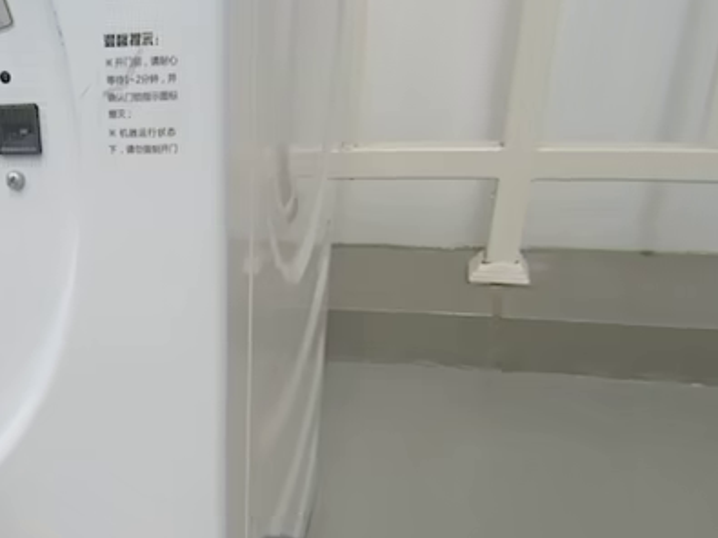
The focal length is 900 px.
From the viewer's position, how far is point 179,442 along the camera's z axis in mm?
402

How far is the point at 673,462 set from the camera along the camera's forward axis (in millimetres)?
1002

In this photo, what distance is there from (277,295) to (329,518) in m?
0.42

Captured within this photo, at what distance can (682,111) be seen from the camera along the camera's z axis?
119.7cm

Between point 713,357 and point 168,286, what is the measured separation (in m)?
0.88

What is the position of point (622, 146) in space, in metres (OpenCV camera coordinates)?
(0.278, -0.130, 1.174)

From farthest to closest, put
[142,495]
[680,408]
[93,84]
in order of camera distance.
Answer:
1. [680,408]
2. [142,495]
3. [93,84]

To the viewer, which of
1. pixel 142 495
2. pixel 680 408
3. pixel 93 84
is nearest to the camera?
pixel 93 84

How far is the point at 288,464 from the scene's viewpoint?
60.8 cm

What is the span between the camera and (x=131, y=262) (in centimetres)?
37.6

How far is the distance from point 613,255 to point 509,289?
7.45 inches

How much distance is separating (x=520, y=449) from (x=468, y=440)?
0.166 feet

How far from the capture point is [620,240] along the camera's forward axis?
50.89 inches

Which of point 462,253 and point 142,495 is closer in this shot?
point 142,495

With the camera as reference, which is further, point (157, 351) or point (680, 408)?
point (680, 408)

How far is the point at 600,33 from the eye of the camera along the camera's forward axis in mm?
1174

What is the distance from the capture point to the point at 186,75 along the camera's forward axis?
0.35 meters

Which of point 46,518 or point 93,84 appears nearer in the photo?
point 93,84

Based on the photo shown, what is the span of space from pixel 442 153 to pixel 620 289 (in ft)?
0.87

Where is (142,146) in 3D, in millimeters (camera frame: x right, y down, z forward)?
(-83, -50, 358)

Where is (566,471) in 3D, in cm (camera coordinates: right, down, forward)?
(19.8, 20.3, 97.4)

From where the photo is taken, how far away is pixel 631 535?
2.901ft

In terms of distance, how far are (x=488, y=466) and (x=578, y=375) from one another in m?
0.21
